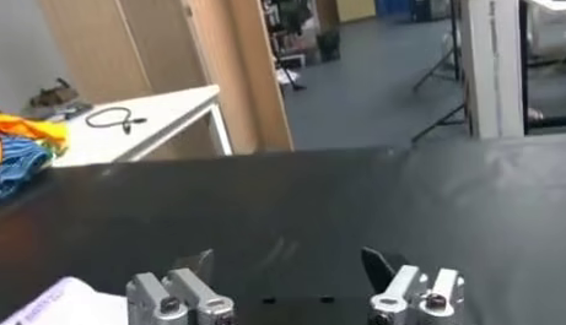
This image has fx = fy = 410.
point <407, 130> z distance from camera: 2.61 m.
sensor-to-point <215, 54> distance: 2.20 m.
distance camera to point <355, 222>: 0.43 m.
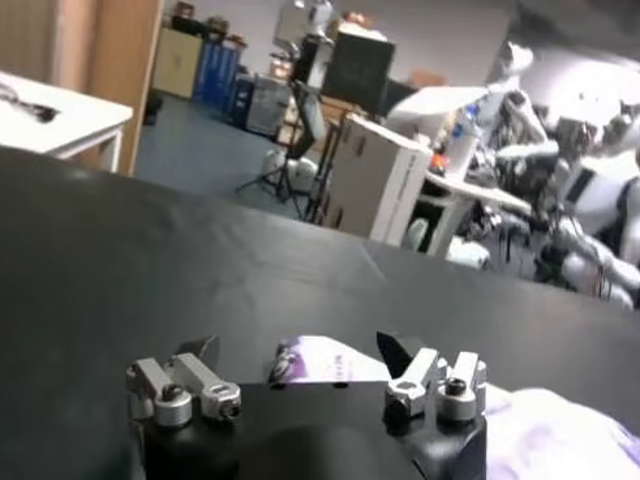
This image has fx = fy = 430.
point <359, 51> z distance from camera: 2.15 m.
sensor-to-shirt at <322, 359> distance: 0.28 m.
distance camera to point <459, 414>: 0.16 m.
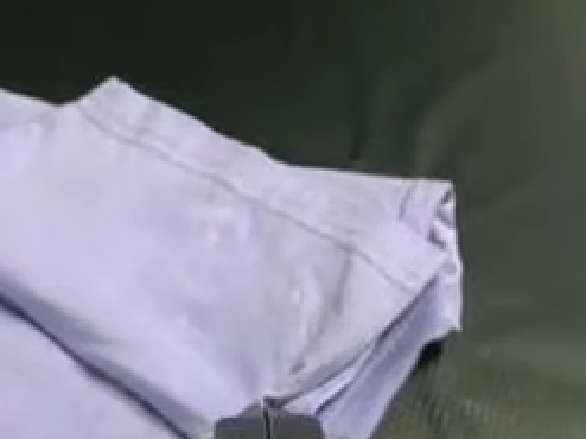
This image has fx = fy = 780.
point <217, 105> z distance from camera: 0.33 m.
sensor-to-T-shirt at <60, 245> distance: 0.26 m.
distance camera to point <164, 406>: 0.25 m.
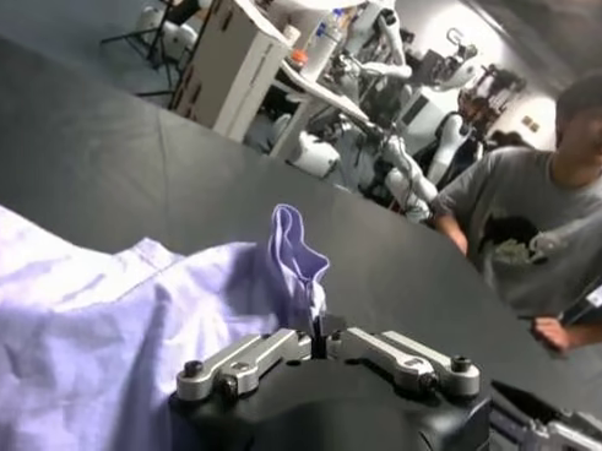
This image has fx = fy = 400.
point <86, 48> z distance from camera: 2.67 m.
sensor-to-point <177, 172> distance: 0.46 m.
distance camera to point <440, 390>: 0.15 m.
